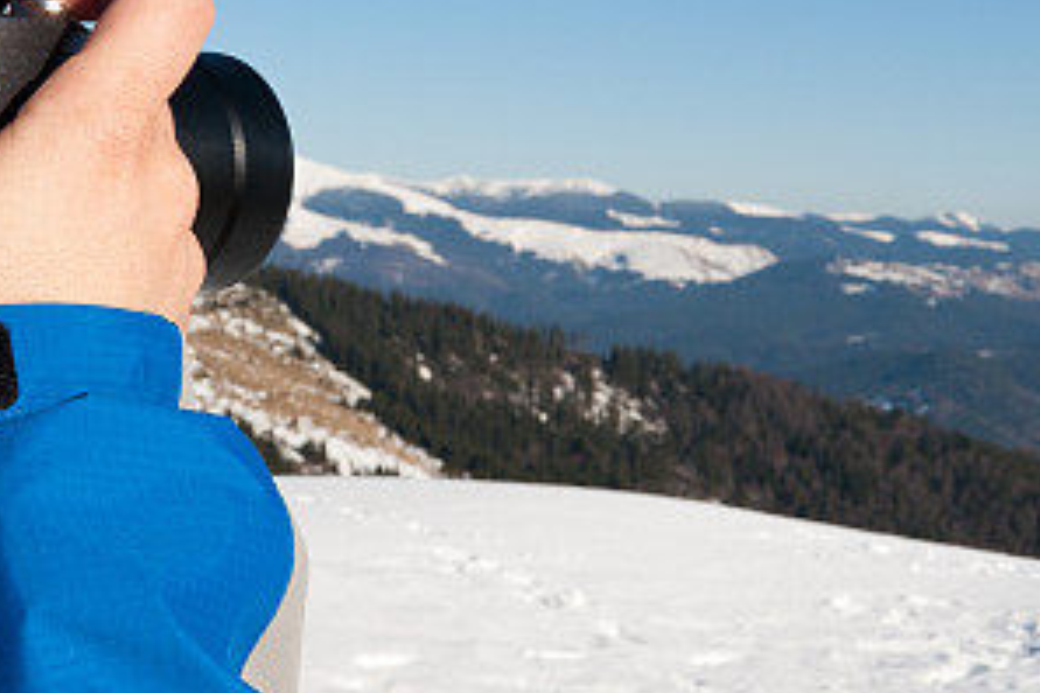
The black camera near [22, 50] is at a depth of 46.6 centimeters.
The camera sees the camera lens near [236, 162] at a depth of 54.4 centimeters.
The direct distance between the black camera near [22, 50] and the camera lens near [236, 162] works out to 9.6 centimeters.
